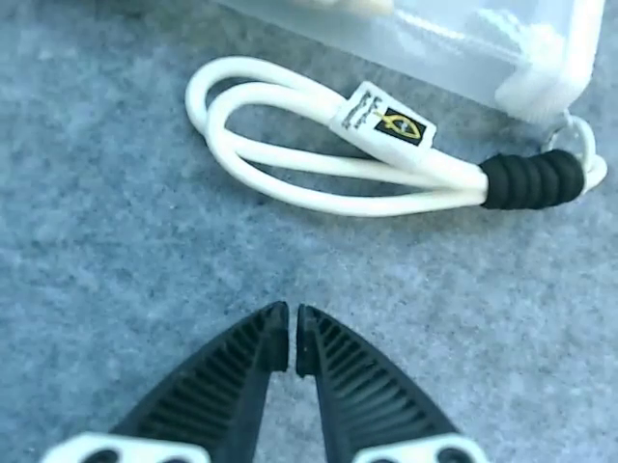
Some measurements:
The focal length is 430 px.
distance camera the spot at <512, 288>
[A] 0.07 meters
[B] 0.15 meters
B
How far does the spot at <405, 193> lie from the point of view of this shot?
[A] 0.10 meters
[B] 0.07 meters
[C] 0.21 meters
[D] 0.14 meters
D
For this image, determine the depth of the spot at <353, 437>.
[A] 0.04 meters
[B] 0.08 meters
B
